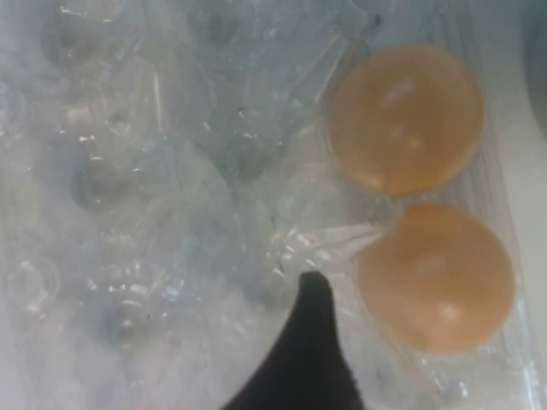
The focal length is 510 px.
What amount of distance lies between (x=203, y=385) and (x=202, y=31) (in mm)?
126

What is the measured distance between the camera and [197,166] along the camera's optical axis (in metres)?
0.185

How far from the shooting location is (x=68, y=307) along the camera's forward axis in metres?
0.181

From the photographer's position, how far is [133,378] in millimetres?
183

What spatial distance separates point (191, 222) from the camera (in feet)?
0.604

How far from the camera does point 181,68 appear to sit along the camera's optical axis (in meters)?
0.183

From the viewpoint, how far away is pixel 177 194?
0.184 meters

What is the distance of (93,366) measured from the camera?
18.1 centimetres

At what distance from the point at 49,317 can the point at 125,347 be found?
2.8 centimetres

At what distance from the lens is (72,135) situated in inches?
7.16

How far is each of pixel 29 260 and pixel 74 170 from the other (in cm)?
3.5

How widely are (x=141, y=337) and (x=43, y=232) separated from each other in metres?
0.050

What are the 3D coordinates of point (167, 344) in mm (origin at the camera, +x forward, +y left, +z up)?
(184, 35, -48)

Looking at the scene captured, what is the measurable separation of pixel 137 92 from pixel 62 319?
0.083 metres

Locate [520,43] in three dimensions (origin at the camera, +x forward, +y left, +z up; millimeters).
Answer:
(191, -93, 61)

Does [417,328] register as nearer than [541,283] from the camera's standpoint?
Yes

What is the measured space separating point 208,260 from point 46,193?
61mm

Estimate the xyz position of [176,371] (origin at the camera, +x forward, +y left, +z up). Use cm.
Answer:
(18.4, 3.2, -5.7)

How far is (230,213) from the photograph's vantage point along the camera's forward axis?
0.604 ft
